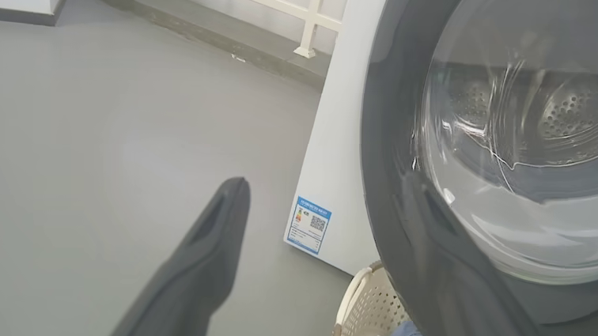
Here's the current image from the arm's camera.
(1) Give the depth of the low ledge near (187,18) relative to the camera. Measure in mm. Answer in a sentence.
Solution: In camera coordinates, the low ledge near (187,18) has a depth of 1460 millimetres.
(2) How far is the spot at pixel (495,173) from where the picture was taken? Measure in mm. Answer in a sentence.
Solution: By my estimate, the spot at pixel (495,173) is 536 millimetres from the camera.
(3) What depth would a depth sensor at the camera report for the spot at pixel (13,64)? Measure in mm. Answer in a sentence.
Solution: The z-distance from the camera to the spot at pixel (13,64) is 1103 millimetres.
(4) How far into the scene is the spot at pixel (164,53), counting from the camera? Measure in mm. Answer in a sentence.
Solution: The distance between the lens and the spot at pixel (164,53) is 1328 millimetres.
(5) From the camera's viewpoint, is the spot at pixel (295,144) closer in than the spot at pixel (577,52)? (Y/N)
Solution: N.
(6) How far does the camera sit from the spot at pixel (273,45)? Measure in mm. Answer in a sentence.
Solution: The camera is separated from the spot at pixel (273,45) by 1415 millimetres.
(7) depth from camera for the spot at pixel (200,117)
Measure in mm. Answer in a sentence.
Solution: In camera coordinates, the spot at pixel (200,117) has a depth of 1059 millimetres.
